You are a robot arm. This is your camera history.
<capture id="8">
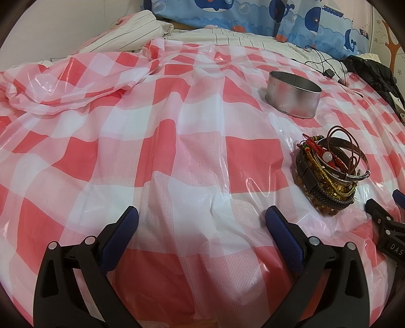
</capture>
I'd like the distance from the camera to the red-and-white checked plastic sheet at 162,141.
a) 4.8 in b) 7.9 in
a) 4.8 in

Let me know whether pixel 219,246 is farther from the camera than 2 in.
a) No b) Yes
b) Yes

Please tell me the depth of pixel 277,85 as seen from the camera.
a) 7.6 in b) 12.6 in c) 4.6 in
a) 7.6 in

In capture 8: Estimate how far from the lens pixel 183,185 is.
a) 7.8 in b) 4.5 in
b) 4.5 in

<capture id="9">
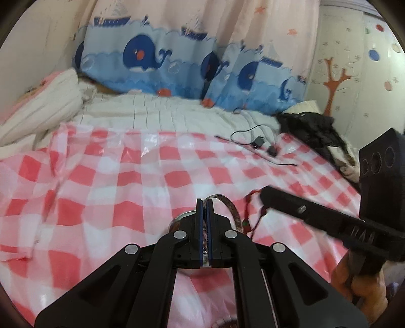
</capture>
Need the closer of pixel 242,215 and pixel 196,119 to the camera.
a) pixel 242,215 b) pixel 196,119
a) pixel 242,215

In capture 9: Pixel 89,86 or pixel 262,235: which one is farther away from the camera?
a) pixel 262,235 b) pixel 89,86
b) pixel 89,86

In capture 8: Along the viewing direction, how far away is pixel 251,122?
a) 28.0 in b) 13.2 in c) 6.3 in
c) 6.3 in

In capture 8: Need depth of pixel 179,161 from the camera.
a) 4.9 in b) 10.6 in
a) 4.9 in

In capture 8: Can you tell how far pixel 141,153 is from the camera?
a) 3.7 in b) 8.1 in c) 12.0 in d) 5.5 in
d) 5.5 in

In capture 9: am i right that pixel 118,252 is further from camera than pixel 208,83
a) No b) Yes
a) No

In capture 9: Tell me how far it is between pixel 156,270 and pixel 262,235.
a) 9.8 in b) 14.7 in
a) 9.8 in

